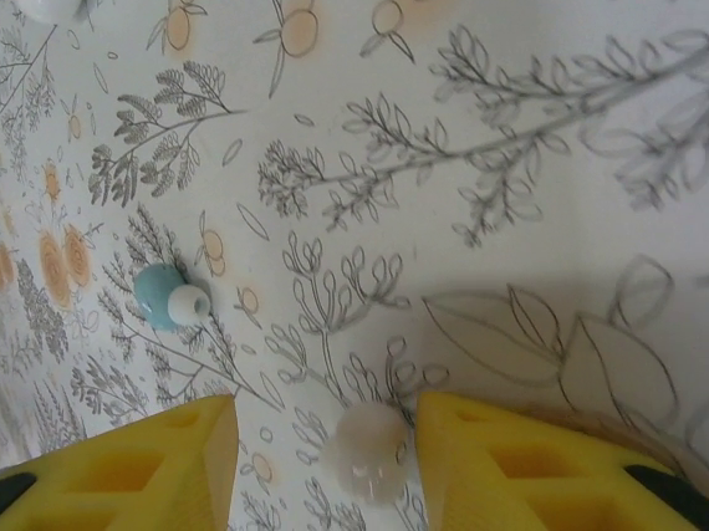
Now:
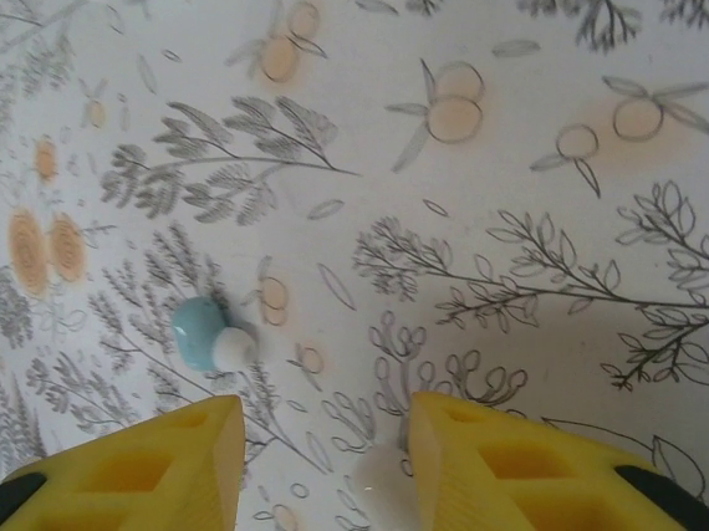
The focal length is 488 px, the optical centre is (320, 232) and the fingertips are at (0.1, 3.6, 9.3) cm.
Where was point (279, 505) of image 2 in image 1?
[255, 455]
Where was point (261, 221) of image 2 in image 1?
[193, 180]
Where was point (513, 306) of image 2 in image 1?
[376, 193]
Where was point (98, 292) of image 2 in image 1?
[103, 289]
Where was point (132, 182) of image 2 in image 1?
[107, 178]
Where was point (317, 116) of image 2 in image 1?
[211, 68]
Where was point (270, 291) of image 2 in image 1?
[210, 244]
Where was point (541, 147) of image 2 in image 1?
[363, 32]
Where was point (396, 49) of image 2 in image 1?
out of view
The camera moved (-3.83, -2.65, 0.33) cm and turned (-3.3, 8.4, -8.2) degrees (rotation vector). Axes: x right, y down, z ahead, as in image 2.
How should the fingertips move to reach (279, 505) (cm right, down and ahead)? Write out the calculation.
Match in image 1: (255, 455)
Lens distortion: small
Corrected for the turn = (255, 455) rotated by (3.3, -8.4, 8.2) degrees = (153, 412)
Shift in x = 153 - 279 = -126 px
Pixels from centre = 153 - 320 = -167 px
Depth = (focal length × move right - pixels from centre × move ahead) / shift = (488 × (-3.83) - (-167) × 0.33) / (-126) = (-1869.04 - (-55.11)) / (-126) = -1813.93 / (-126) = 14.4 cm
Right of the camera = (x - centre x) × depth / focal length = (279 - 320) × 14.4 / 488 = -1.2 cm
Down from the camera = (y - centre y) × depth / focal length = (505 - 232) × 14.4 / 488 = 8.1 cm
From the fingertips = (right, down, depth) - fingertips = (-1.2, 8.1, 14.4) - (0.1, 3.6, 9.3) = (-1.3, 4.5, 5.1) cm
Would the fingertips close on that exact spot? no
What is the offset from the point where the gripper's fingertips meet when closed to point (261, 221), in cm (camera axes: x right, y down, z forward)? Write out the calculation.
Match in image 1: (193, 180)
Lens distortion: small
Corrected for the turn = (193, 180) rotated by (3.3, -8.4, 8.2) degrees = (123, 124)
Shift in x = 123 - 261 = -138 px
Pixels from centre = 123 - 320 = -197 px
Depth = (focal length × move right - pixels from centre × move ahead) / shift = (488 × (-3.83) - (-197) × 0.33) / (-138) = (-1869.04 - (-65.01)) / (-138) = -1804.03 / (-138) = 13.1 cm
Right of the camera = (x - centre x) × depth / focal length = (261 - 320) × 13.1 / 488 = -1.6 cm
Down from the camera = (y - centre y) × depth / focal length = (221 - 232) × 13.1 / 488 = -0.3 cm
From the fingertips = (right, down, depth) - fingertips = (-1.6, -0.3, 13.1) - (0.1, 3.6, 9.3) = (-1.7, -3.9, 3.8) cm
Would the fingertips close on that exact spot? no
